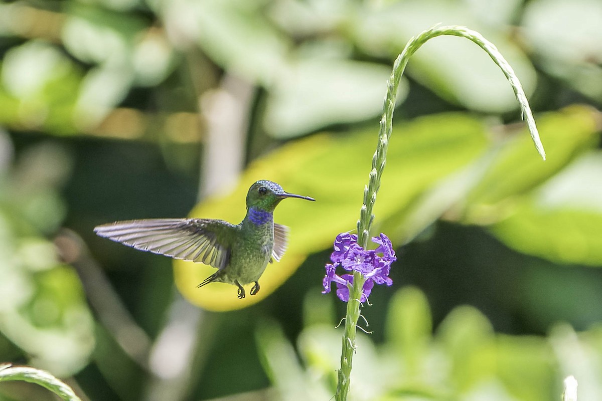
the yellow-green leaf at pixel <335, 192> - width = 5.0 centimeters
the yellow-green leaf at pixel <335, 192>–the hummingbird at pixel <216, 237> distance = 13.1 centimeters
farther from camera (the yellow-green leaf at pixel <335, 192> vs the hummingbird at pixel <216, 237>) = The yellow-green leaf
